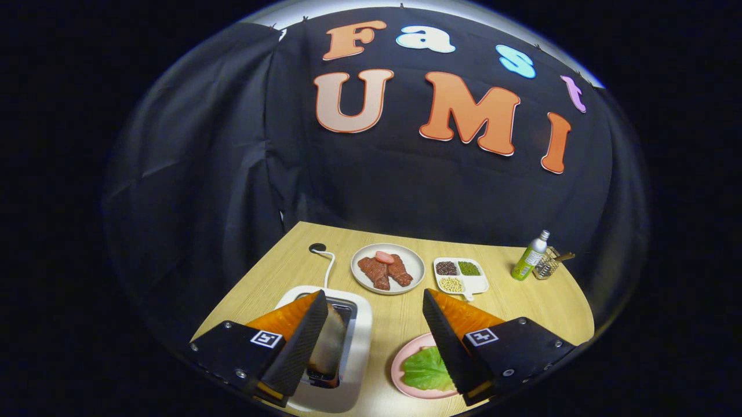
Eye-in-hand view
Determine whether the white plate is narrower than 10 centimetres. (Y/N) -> N.
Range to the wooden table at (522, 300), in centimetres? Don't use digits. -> Thirty-six centimetres.
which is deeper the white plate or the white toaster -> The white plate.
